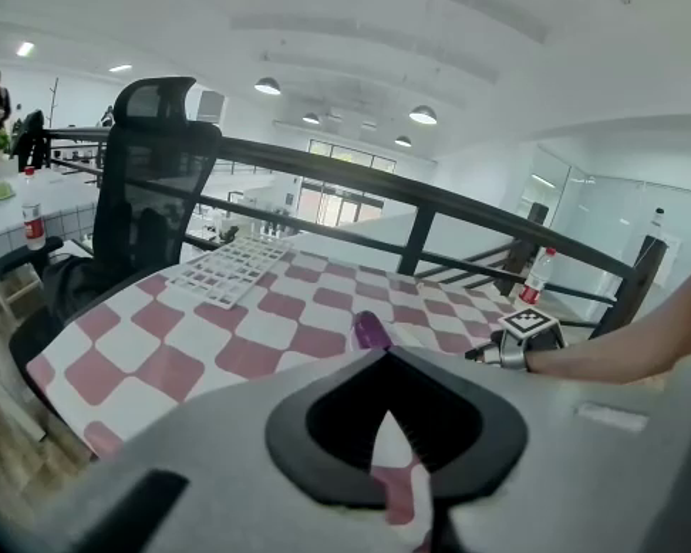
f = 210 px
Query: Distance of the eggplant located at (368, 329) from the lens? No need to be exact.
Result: 14 inches
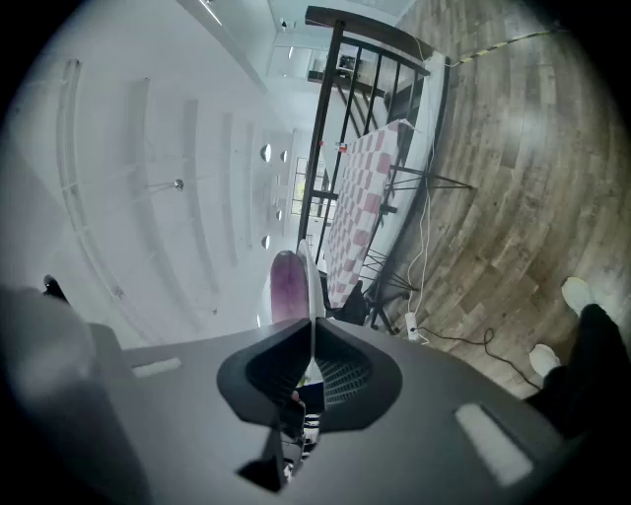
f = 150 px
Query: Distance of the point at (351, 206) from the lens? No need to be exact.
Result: 35 inches
